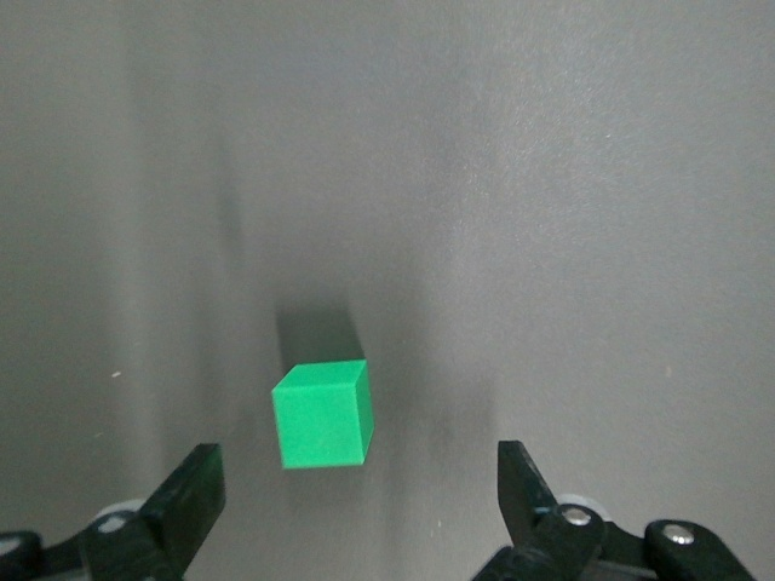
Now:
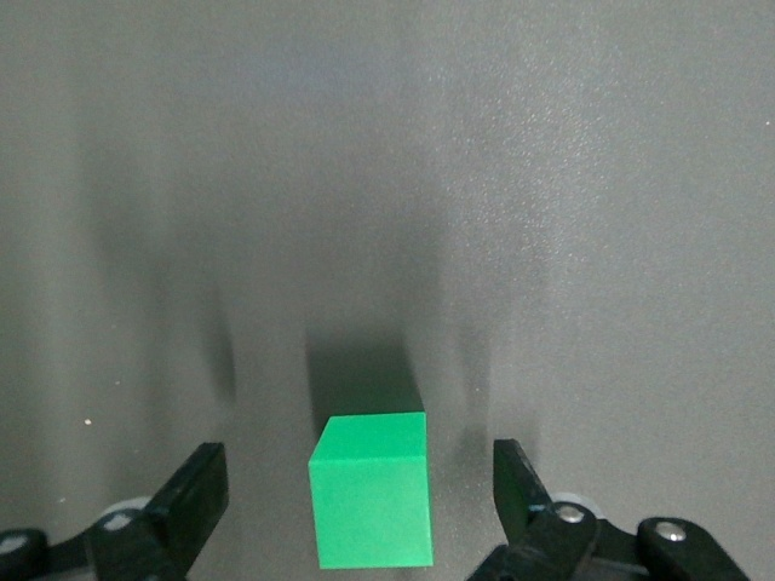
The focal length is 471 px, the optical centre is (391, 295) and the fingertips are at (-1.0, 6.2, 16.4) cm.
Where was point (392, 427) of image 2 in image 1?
[339, 369]
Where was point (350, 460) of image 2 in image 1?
[303, 387]
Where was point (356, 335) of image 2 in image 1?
[312, 303]
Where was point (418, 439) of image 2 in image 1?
[355, 374]
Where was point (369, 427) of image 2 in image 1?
[321, 370]
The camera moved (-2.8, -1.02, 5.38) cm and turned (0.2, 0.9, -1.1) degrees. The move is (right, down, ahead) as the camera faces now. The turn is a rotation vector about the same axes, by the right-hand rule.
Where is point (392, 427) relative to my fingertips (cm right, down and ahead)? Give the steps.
Match in image 1: (339, 369)
Lens distortion: small
Corrected for the turn = (339, 369) rotated by (-0.2, -0.9, 1.1) degrees = (330, 370)
Parallax in x = 330 - 392 = -62 px
Pixels from centre = 330 - 391 = -61 px
Depth = (focal length * move right - pixels from centre * move ahead) / parallax = (471 * (-2.8) - (-61) * 5.38) / (-62) = (-1318.8 - (-328.18)) / (-62) = -990.62 / (-62) = 16.0 cm
Right of the camera = (x - centre x) * depth / focal length = (392 - 391) * 16.0 / 471 = 0.0 cm
Down from the camera = (y - centre y) * depth / focal length = (427 - 295) * 16.0 / 471 = 4.5 cm
Offset = (right, down, depth) - fingertips = (0.0, 4.5, 16.0) - (-1.0, 6.2, 16.4) = (1.0, -1.7, -0.4) cm
Between the fingers? maybe
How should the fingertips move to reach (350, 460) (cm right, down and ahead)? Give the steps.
Match in image 1: (303, 387)
Lens distortion: small
Corrected for the turn = (303, 387) rotated by (-0.2, -0.9, 1.1) degrees = (293, 387)
Parallax in y = 387 - 460 = -73 px
Pixels from centre = 387 - 295 = 92 px
Depth = (focal length * move down - pixels from centre * move ahead) / parallax = (471 * (-1.02) - 92 * 5.38) / (-73) = (-480.42 - 494.96) / (-73) = -975.38 / (-73) = 13.4 cm
Right of the camera = (x - centre x) * depth / focal length = (350 - 391) * 13.4 / 471 = -1.2 cm
Down from the camera = (y - centre y) * depth / focal length = (460 - 295) * 13.4 / 471 = 4.7 cm
Offset = (right, down, depth) - fingertips = (-1.2, 4.7, 13.4) - (-1.0, 6.2, 16.4) = (-0.2, -1.5, -3.0) cm
Between the fingers? maybe
